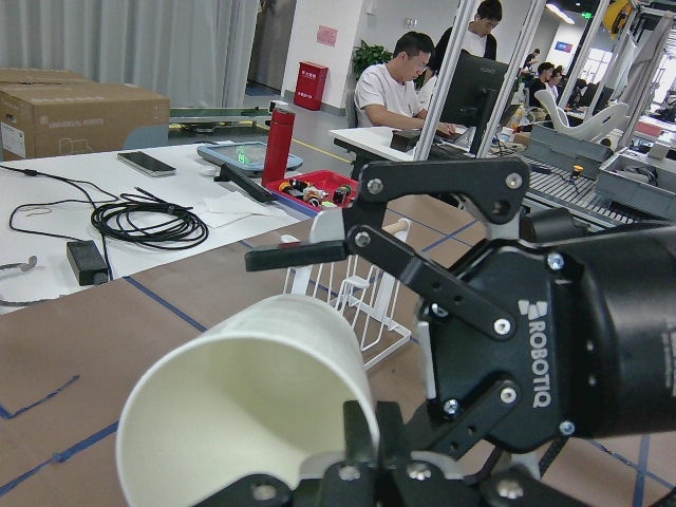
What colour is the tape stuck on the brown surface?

Blue

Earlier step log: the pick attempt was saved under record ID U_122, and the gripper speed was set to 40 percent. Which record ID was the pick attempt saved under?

The pick attempt was saved under record ID U_122.

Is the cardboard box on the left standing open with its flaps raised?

No, the cardboard box is closed.

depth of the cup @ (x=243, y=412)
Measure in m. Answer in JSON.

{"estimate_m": 0.206}

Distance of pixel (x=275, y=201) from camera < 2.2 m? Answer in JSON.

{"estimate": true}

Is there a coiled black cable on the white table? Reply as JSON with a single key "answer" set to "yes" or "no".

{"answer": "yes"}

